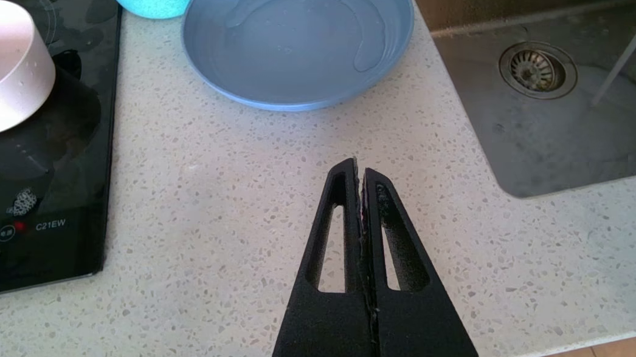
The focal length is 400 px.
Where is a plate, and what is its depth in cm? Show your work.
Position in the image: (299, 35)
Edge pixels: (181, 40), (410, 40)
Apparent size = 410 − 181 = 229 px
Physical size ≈ 20.2 cm
Depth = focal length × physical size ÷ apparent size = 400 × 20.2 ÷ 229 = 35.3 cm
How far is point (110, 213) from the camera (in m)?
0.298
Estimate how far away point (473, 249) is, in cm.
27.0
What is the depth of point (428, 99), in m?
0.331
